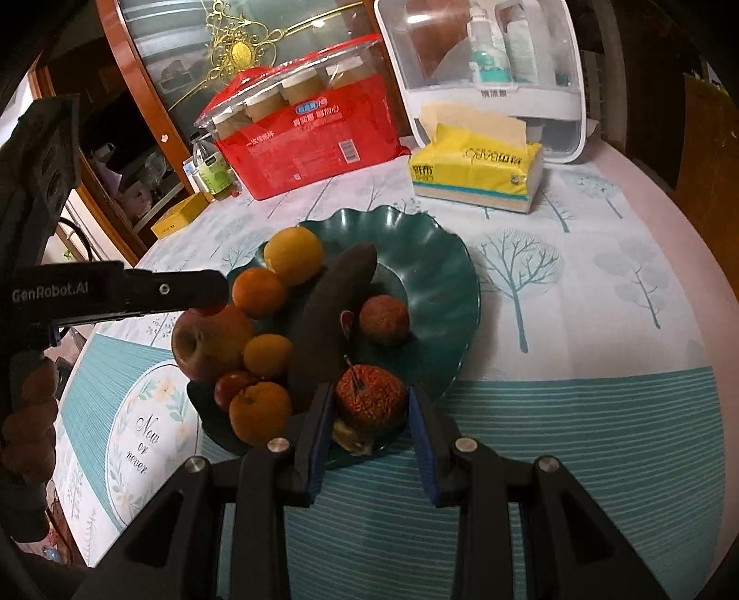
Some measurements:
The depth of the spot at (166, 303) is 4 in.
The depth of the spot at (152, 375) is 10 in.
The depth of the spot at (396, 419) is 4 in.
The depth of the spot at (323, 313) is 7 in.
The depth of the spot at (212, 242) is 17 in.
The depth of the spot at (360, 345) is 7 in.
